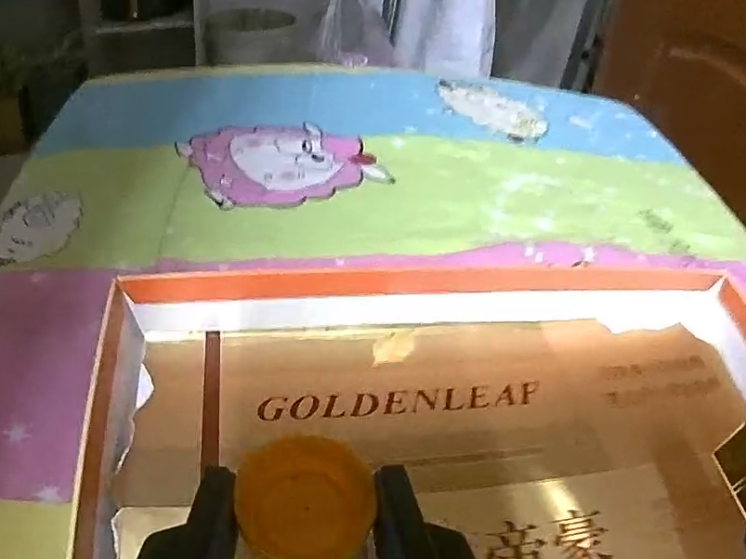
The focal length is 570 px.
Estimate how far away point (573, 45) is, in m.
1.03
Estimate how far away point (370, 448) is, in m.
0.20
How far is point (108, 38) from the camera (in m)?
1.41
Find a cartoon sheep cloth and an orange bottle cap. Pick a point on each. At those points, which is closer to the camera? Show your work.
Cartoon sheep cloth: at (249, 165), depth ≈ 34.1 cm
Orange bottle cap: at (306, 497), depth ≈ 11.4 cm
Comparison: 11.4 < 34.1
Closer to the camera: orange bottle cap
